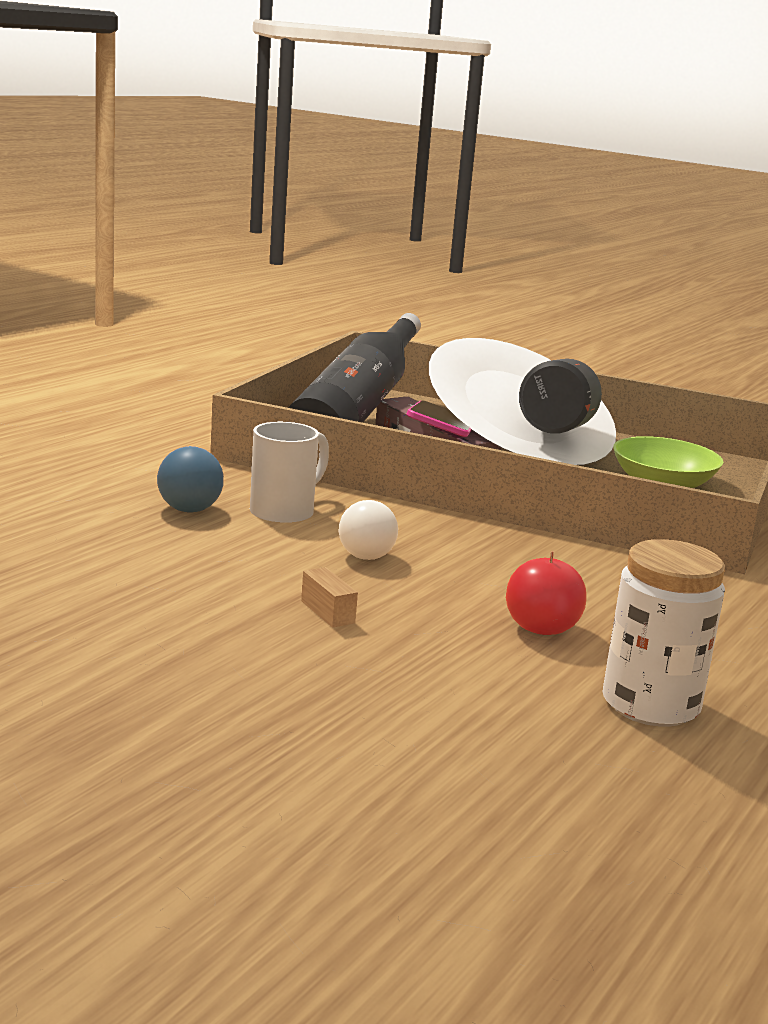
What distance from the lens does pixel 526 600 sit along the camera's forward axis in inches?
42.20

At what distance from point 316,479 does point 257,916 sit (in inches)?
26.59

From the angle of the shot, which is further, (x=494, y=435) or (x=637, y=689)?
(x=494, y=435)

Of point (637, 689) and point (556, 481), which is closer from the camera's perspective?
point (637, 689)

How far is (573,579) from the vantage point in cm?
107.8

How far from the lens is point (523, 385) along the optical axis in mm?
1478

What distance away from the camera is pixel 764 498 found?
132.4cm

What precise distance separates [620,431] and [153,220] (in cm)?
167.2

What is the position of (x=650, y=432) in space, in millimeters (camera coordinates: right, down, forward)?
(346, -103, 1662)

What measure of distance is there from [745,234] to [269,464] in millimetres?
2721

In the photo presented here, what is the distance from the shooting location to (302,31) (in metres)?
2.44

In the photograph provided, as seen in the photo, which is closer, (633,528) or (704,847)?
(704,847)

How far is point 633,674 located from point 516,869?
0.22 m

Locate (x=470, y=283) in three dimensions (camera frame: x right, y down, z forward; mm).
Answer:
(175, -462, 2588)

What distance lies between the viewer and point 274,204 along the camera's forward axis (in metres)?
2.56

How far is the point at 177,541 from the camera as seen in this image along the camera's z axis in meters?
1.23

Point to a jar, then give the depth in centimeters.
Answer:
[664, 632], 93.6 centimeters

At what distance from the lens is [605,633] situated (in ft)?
3.65

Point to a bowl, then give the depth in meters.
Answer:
[667, 458], 1.538 meters
